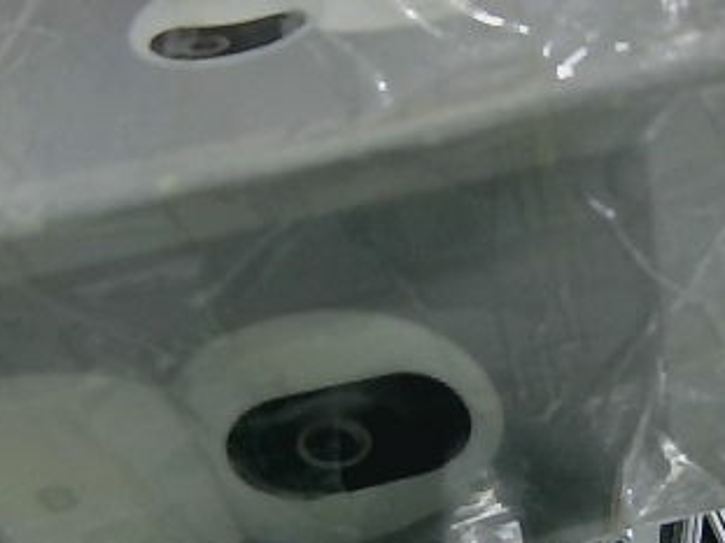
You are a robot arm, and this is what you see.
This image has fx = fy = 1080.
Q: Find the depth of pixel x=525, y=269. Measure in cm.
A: 15.5 cm or so.
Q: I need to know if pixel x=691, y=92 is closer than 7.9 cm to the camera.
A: No
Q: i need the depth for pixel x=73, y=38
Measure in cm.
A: It's 17.4 cm away.
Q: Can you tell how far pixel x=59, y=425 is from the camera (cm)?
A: Maybe 21.7 cm.
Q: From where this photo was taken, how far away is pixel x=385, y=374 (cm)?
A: Roughly 18.2 cm.
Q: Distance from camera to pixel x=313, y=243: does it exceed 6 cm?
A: Yes
